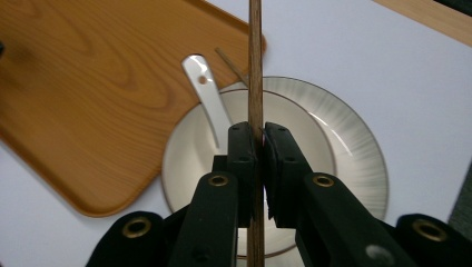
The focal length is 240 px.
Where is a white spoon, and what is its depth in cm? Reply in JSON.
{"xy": [208, 100], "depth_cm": 17.3}
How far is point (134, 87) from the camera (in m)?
0.265
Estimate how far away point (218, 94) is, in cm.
17.5
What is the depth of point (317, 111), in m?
0.238
